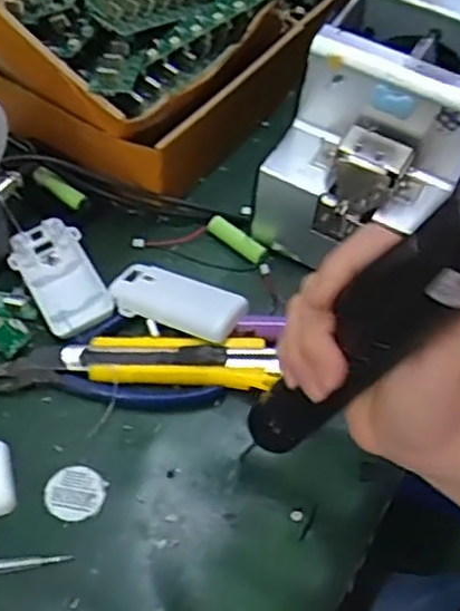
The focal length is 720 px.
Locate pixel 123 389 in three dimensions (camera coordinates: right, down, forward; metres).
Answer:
(-0.069, 0.055, 0.464)

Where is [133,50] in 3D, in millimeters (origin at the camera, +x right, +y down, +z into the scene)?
(-70, -185, 517)

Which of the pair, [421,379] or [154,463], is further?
[154,463]

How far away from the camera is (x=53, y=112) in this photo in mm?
531

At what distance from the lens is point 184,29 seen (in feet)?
1.75

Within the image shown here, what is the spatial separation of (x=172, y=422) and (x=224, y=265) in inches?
5.21

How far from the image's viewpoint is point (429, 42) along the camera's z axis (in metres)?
0.50

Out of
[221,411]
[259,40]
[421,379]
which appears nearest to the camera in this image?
[421,379]

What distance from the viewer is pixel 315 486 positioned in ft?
1.44

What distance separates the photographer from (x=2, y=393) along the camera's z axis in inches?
18.00

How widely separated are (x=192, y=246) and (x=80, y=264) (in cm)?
8.6

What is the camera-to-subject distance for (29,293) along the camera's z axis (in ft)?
1.64

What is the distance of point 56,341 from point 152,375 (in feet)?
0.23

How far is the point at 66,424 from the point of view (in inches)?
17.85

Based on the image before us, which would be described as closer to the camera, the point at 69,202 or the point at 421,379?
the point at 421,379

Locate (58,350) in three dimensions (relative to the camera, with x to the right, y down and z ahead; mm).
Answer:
(-112, 29, 466)

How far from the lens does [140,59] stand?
0.52 meters

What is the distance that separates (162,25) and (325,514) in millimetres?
361

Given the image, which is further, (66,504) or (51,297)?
(51,297)

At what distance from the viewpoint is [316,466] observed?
44.7cm

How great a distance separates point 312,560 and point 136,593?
102 millimetres

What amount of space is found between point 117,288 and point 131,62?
0.539ft

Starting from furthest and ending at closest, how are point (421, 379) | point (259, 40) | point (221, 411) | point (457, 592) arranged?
point (259, 40)
point (457, 592)
point (221, 411)
point (421, 379)
